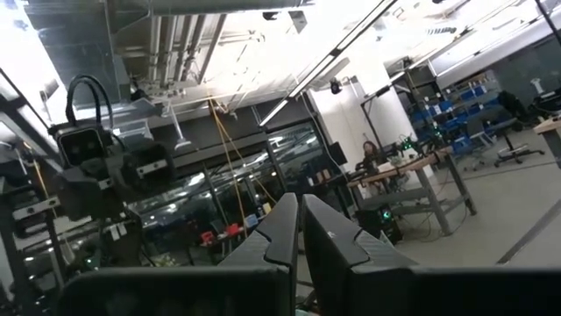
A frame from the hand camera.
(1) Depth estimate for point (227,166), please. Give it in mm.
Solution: It's about 5161 millimeters away.
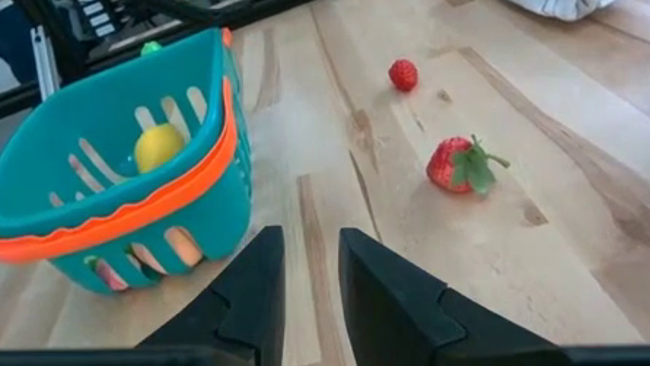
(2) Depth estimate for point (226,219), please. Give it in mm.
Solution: It's about 288 millimeters away.
